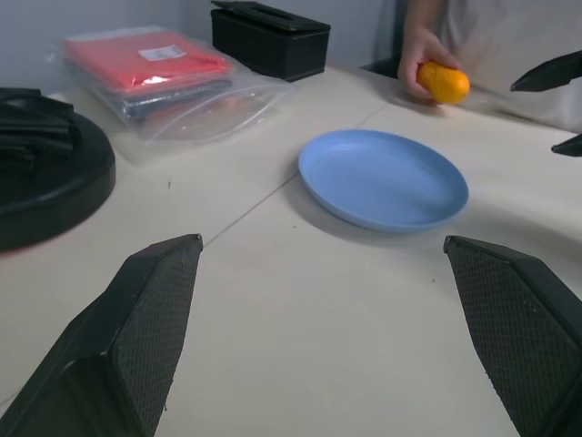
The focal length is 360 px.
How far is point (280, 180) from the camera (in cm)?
40.3
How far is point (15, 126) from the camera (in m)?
0.313
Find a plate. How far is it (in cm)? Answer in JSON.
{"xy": [385, 182], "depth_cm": 41.3}
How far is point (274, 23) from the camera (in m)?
0.584
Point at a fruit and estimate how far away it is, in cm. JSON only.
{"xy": [447, 84], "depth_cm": 56.5}
